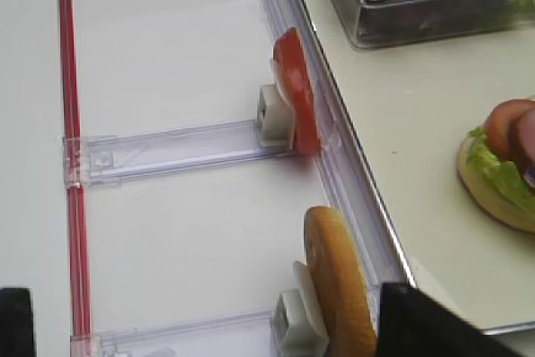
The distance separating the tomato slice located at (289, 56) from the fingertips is 28.3 centimetres.
